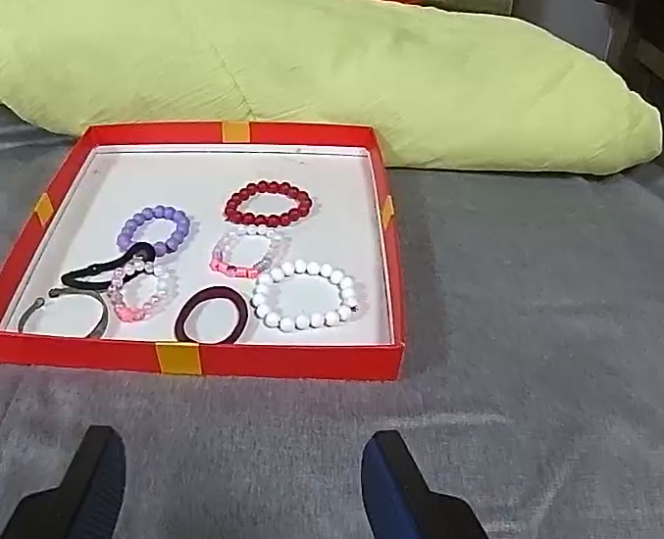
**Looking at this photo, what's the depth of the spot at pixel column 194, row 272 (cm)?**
41.5 centimeters

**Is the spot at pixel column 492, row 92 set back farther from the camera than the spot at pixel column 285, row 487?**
yep

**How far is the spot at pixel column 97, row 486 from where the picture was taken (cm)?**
9.9 centimeters

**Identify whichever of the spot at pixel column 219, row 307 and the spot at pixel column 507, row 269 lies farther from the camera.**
the spot at pixel column 507, row 269

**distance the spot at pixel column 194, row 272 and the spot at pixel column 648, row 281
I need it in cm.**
36.5 centimeters

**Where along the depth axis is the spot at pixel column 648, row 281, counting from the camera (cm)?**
45.6 centimeters

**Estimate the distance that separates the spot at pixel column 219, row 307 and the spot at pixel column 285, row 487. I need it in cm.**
13.7 centimeters

